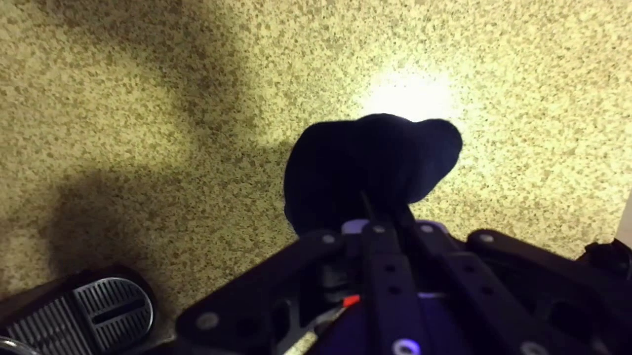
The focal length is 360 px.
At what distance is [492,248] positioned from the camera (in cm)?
11.6

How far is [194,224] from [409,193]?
0.376m

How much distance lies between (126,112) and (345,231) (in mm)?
417

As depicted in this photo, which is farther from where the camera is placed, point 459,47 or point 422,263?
point 459,47

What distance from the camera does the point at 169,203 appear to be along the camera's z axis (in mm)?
469

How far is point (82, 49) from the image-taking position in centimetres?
44.6

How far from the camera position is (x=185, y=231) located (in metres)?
0.474

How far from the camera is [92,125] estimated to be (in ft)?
1.496

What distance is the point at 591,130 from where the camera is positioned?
1.556 feet

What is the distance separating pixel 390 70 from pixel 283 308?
411mm

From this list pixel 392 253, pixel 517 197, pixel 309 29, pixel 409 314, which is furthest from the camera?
pixel 517 197

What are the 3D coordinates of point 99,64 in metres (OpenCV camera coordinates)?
(-0.271, -0.142, 0.448)

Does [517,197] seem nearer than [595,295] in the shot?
No

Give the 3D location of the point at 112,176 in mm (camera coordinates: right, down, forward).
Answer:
(-264, -2, 463)

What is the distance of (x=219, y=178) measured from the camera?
467 mm

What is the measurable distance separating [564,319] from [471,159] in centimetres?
40.0

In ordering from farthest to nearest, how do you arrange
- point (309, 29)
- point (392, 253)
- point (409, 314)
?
point (309, 29), point (392, 253), point (409, 314)

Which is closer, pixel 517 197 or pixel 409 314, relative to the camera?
pixel 409 314

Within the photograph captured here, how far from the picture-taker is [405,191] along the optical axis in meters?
0.159

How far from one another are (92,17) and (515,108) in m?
0.541

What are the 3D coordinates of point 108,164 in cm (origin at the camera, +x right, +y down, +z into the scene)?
(-26.7, -1.7, 46.2)

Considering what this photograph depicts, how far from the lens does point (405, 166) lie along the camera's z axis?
0.526 feet

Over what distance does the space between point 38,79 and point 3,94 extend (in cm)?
4.8
